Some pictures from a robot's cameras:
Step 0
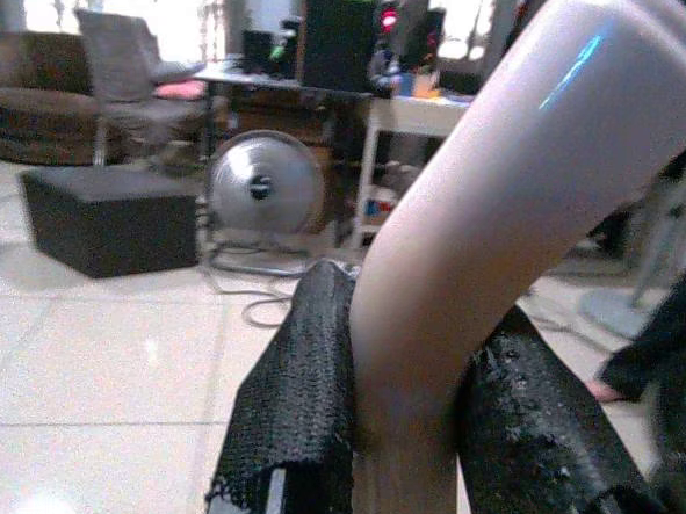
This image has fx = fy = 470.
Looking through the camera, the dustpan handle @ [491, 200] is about 6 centimetres away.
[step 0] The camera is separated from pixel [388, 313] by 7 centimetres.
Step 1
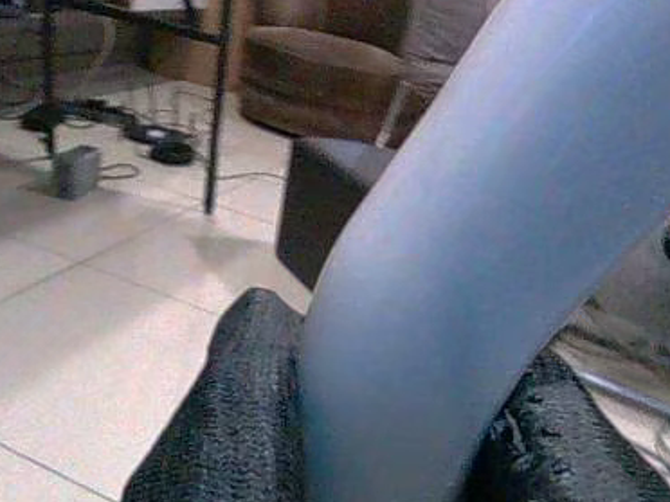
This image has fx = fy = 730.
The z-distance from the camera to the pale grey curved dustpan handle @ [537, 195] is 6 centimetres.
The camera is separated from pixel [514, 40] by 7 centimetres.
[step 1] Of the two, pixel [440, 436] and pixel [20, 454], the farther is pixel [20, 454].
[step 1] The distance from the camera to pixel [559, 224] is 6 centimetres.
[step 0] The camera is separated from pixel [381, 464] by 8 centimetres.
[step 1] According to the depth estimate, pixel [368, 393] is 7 centimetres from the camera.
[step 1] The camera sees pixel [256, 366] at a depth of 8 centimetres.
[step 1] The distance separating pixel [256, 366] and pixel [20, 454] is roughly 98 centimetres.
